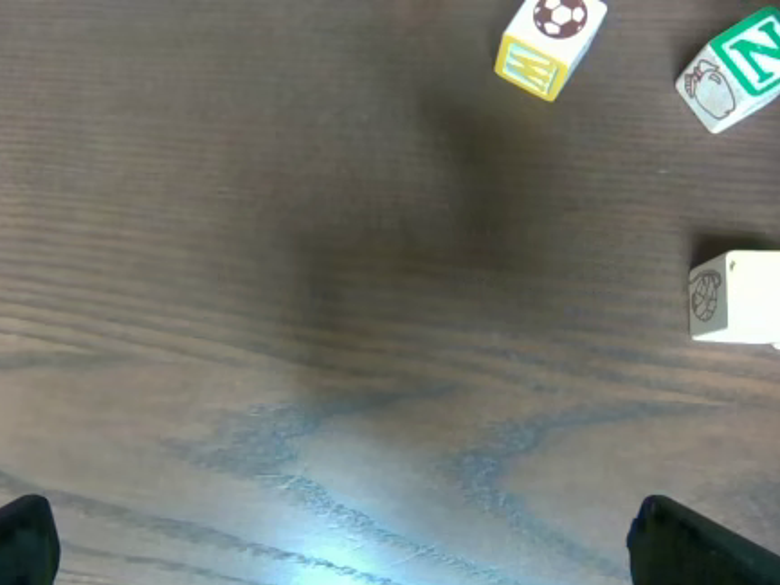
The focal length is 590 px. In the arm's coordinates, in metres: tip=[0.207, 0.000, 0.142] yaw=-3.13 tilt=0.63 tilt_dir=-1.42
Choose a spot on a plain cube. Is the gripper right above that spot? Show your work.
Plain cube: at (752, 287)
Where the gripper would land: (370, 466)
Offset right in the image ≈ 0.138 m
Offset up in the image ≈ 0.066 m
Image right, in the arm's axes = (cos(yaw), sin(yaw)) = (cos(-3.13), sin(-3.13)) = (-1.000, -0.012)
Image up, in the arm's axes = (-sin(yaw), cos(yaw)) = (0.012, -1.000)
Move = offset right × image right + offset up × image up = 0.138 × (-1.000, -0.012) + 0.066 × (0.012, -1.000) = (-0.137, -0.068) m
New position = tip + move = (0.207, 0.000) + (-0.137, -0.068) = (0.070, -0.068) m
Distance to move = √((-0.137)² + (-0.068)²) = 0.153 m
Lined up (within 0.02 m)? 0.153 ≥ 0.02, so no
